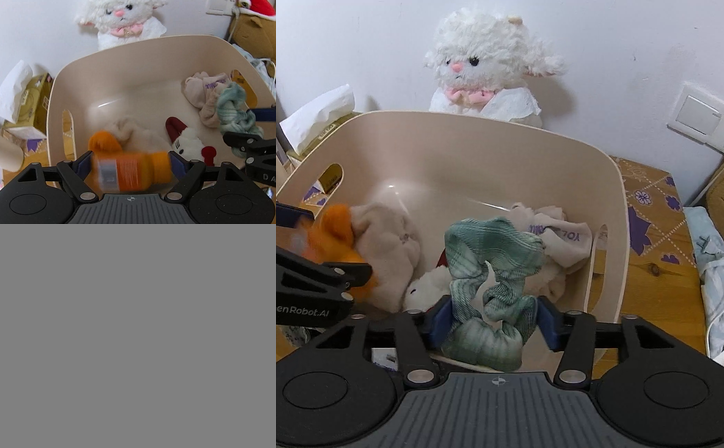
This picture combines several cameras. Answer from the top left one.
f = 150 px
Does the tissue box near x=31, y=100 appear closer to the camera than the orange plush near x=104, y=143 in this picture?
no
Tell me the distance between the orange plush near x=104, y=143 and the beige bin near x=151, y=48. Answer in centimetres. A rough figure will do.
16
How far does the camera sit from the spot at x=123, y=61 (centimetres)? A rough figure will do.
22
